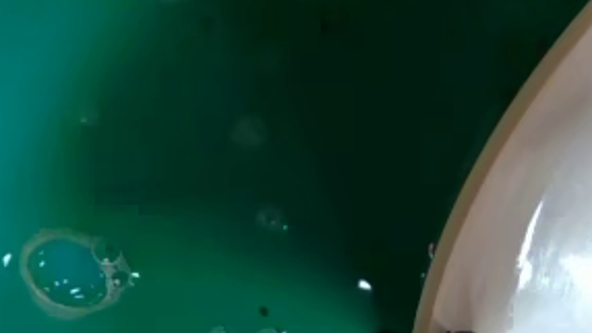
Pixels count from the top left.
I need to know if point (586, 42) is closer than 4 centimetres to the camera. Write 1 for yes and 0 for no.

0

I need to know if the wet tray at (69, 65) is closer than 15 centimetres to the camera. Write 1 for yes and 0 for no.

1

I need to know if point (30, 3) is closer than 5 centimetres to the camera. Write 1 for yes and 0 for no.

0

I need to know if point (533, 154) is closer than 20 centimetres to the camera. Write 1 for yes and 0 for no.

1

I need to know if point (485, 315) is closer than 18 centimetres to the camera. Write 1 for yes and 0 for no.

1

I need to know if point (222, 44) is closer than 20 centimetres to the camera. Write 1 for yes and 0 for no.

1

